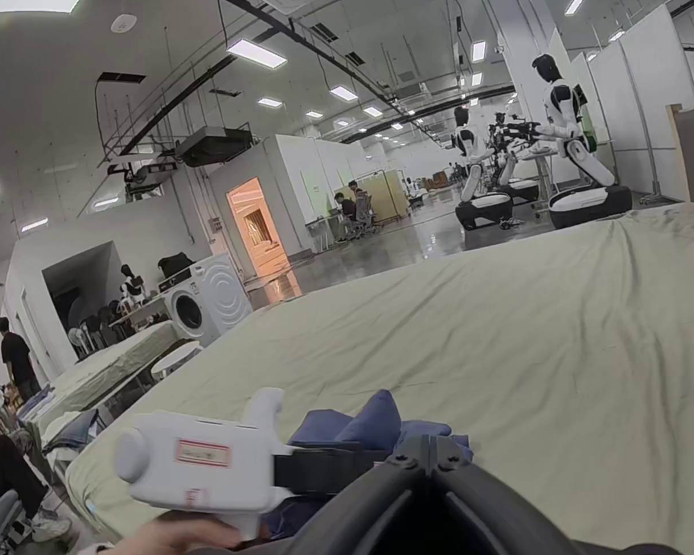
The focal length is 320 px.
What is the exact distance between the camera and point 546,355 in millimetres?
383

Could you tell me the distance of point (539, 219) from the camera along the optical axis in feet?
10.685

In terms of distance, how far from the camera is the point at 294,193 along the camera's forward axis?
780.1 cm

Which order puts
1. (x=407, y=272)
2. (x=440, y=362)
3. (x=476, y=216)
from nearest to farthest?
(x=440, y=362) < (x=407, y=272) < (x=476, y=216)

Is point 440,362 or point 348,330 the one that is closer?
point 440,362

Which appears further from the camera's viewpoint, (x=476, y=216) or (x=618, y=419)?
(x=476, y=216)

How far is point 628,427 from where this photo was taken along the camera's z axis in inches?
8.20

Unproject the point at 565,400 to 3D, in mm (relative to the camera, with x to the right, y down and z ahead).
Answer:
(244, 141, 291)

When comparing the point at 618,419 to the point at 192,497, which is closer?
the point at 192,497

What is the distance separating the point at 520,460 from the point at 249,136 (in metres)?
8.763

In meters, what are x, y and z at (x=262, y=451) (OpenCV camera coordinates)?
(-0.071, 0.130, 0.223)

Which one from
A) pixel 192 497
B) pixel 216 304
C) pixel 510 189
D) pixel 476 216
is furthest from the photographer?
pixel 510 189

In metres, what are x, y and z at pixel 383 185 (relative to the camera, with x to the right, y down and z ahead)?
(0.866, -2.366, 8.103)

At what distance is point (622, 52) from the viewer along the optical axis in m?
1.915

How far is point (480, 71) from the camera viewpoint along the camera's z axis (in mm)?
7232

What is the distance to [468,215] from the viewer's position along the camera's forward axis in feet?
12.630

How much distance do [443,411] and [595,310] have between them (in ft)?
1.039

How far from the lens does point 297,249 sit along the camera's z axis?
27.123ft

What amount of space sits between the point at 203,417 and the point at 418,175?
27.396ft

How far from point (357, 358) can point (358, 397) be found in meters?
0.140

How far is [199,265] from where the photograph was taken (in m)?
2.893

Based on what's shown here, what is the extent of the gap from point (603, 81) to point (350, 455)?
15.044ft

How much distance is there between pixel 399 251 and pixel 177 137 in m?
6.690
